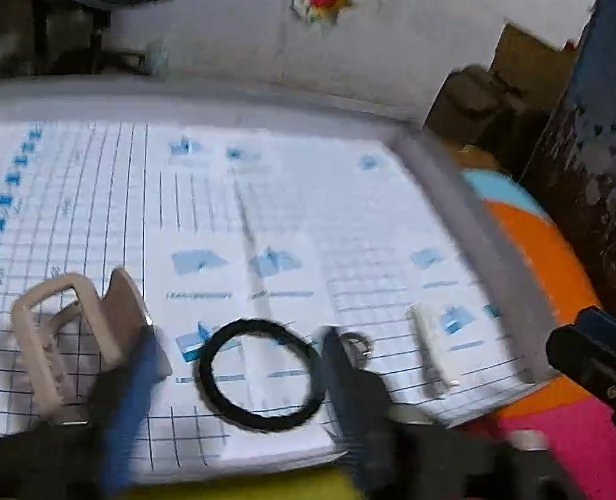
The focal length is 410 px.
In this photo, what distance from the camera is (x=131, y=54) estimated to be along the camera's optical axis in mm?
1656

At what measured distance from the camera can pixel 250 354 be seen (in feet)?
0.590

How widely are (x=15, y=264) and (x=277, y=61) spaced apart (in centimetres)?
196.3

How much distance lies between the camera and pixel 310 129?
32.5 centimetres

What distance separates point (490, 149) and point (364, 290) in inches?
44.17

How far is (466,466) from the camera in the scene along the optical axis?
7.3cm

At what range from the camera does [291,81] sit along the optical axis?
198.8 centimetres

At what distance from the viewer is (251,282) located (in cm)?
20.8

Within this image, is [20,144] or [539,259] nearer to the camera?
[20,144]

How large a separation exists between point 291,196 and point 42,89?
197 mm

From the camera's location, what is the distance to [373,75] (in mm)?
2073

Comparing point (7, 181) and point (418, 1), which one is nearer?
point (7, 181)

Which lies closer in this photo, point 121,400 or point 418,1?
point 121,400

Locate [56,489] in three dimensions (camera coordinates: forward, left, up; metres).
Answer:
(0.053, 0.041, -0.043)

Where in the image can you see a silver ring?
(358, 343)

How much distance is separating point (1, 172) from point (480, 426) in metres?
0.323

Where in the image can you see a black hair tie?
[208,372]

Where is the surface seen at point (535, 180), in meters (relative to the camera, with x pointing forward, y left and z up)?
(1.083, -0.683, 0.193)

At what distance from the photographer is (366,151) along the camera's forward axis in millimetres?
337
